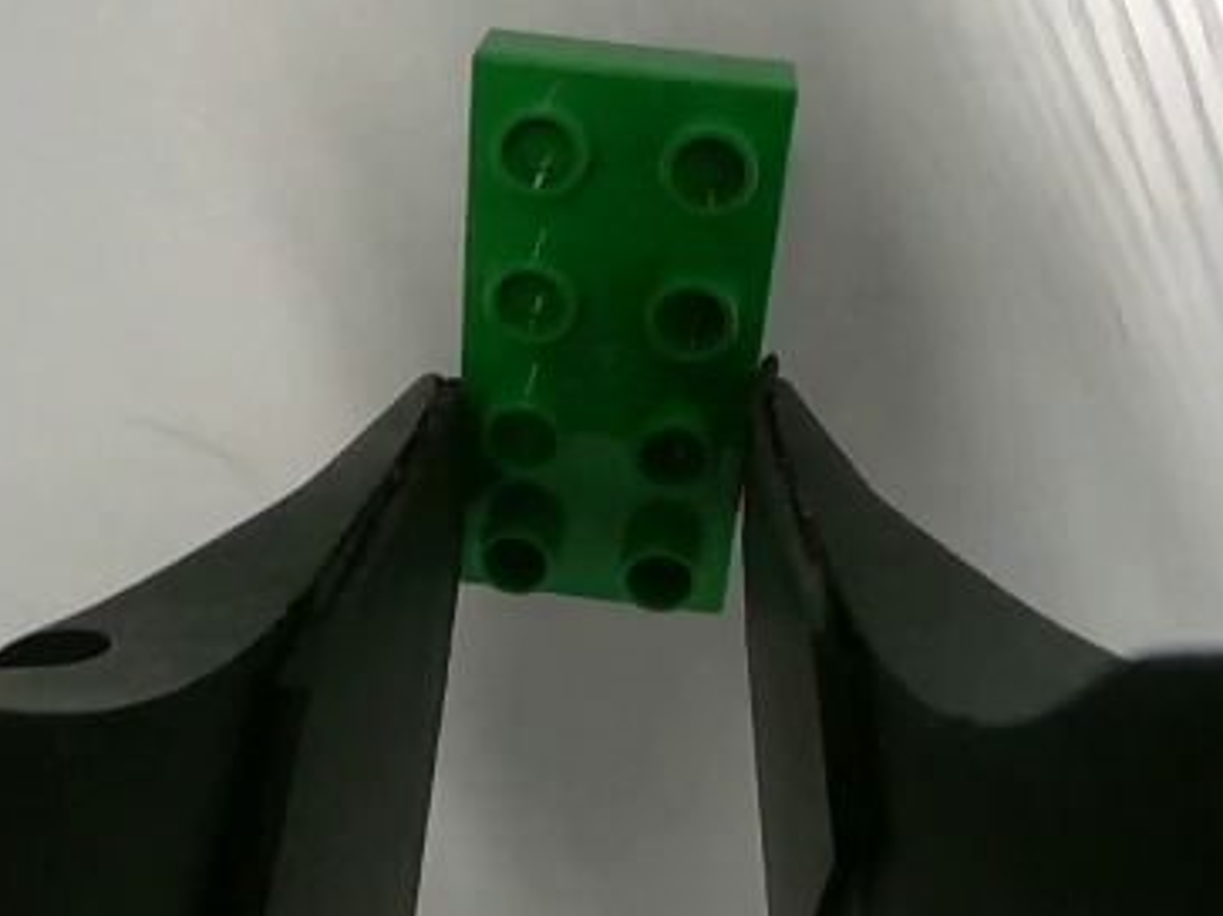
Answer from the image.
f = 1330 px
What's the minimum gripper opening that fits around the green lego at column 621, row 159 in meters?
0.03 metres.

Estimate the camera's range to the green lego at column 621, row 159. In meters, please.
0.13 metres.

